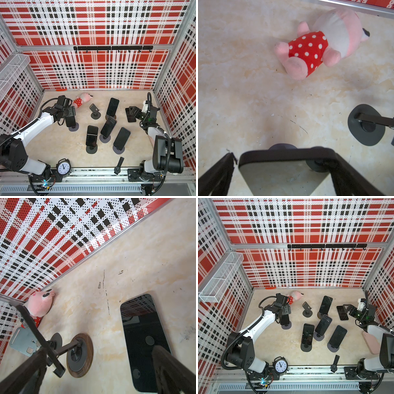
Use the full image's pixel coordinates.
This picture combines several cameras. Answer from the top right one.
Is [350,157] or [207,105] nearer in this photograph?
[207,105]

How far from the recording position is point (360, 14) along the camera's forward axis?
0.345 metres

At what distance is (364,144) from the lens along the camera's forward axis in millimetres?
268

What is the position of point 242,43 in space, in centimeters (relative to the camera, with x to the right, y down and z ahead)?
(-13.8, -13.1, 26.5)

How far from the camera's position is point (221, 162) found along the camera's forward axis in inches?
2.92

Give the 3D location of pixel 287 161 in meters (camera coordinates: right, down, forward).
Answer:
(-0.006, 0.039, 0.073)

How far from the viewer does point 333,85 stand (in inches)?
11.22

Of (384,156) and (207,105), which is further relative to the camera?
(384,156)

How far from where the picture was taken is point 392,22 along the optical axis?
1.175 ft

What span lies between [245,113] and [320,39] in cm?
21.3

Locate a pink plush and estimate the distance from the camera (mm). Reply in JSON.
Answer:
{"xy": [317, 45], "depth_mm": 221}

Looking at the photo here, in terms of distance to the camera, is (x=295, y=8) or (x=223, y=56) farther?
(x=295, y=8)

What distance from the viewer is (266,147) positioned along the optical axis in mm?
229

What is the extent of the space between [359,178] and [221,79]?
0.283 m

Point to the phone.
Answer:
(283, 176)

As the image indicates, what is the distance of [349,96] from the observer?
28.6 cm

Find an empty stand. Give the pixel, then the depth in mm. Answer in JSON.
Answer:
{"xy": [366, 125], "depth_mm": 270}

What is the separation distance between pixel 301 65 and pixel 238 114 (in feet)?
0.547

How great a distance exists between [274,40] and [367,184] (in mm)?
299

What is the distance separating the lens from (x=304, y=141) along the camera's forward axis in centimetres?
24.6
